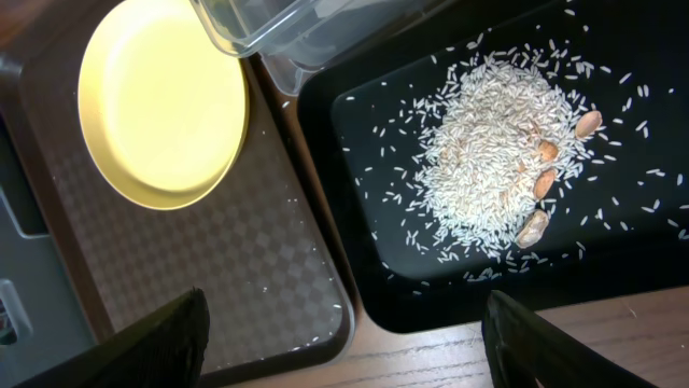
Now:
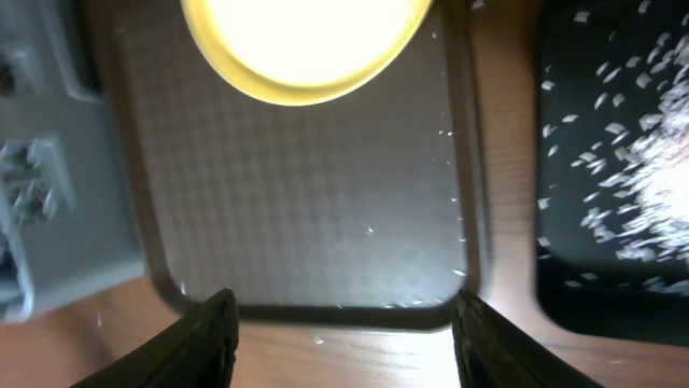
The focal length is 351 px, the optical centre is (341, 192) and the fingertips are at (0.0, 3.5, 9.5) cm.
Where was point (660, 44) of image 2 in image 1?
[403, 104]
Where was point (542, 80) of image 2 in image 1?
[340, 147]
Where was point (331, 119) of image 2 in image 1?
[214, 209]
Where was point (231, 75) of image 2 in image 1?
[132, 193]
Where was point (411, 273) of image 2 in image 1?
[305, 316]
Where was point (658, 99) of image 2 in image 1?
[417, 140]
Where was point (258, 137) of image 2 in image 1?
[169, 236]
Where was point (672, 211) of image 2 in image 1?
[458, 217]
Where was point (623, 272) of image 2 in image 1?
[445, 274]
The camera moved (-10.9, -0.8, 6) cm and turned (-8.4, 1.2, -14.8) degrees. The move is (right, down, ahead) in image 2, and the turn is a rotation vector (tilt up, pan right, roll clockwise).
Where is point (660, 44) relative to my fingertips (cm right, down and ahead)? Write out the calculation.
In image 1: (403, 104)
Lens distortion: small
Without the rotation = (403, 104) rotated by (8.4, -1.2, 14.8) degrees = (426, 67)
Disparity in x = 426 - 660 = -234 px
Pixels from centre = 426 - 341 = 85 px
Depth = (focal length × move right - pixels from centre × move ahead) / disparity = (351 × (-10.9) - 85 × 6) / (-234) = (-3825.9 - 510) / (-234) = -4335.9 / (-234) = 18.5 cm
Right of the camera ≈ 17.0 cm
Down from the camera ≈ -7.9 cm
Offset = (right, down, depth) - fingertips = (17.0, -7.9, 18.5) - (0.0, 3.5, 9.5) = (17.0, -11.4, 9.0) cm
Between the fingers? no
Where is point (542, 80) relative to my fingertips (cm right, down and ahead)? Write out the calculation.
In image 1: (340, 147)
Lens distortion: small
Without the rotation = (340, 147) rotated by (8.4, -1.2, 14.8) degrees = (351, 94)
Disparity in x = 351 - 542 = -191 px
Pixels from centre = 351 - 341 = 10 px
Depth = (focal length × move right - pixels from centre × move ahead) / disparity = (351 × (-10.9) - 10 × 6) / (-191) = (-3825.9 - 60) / (-191) = -3885.9 / (-191) = 20.3 cm
Right of the camera = (x - centre x) × depth / focal length = (542 - 341) × 20.3 / 351 = 11.6 cm
Down from the camera = (y - centre y) × depth / focal length = (80 - 192) × 20.3 / 351 = -6.5 cm
Offset = (right, down, depth) - fingertips = (11.6, -6.5, 20.3) - (0.0, 3.5, 9.5) = (11.6, -10.0, 10.8) cm
Between the fingers? no
